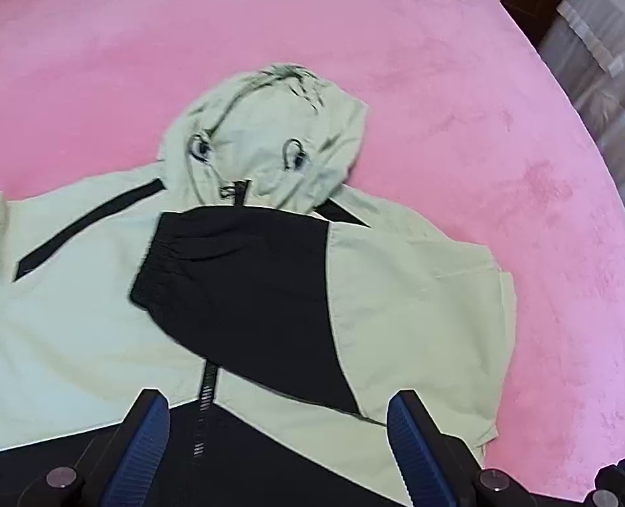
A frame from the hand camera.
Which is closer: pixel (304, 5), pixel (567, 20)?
Pixel (304, 5)
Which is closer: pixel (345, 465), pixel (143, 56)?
Pixel (345, 465)
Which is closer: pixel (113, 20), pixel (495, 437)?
Pixel (495, 437)
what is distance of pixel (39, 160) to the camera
About 47.5 cm
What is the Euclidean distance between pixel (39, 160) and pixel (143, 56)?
About 28.4 cm
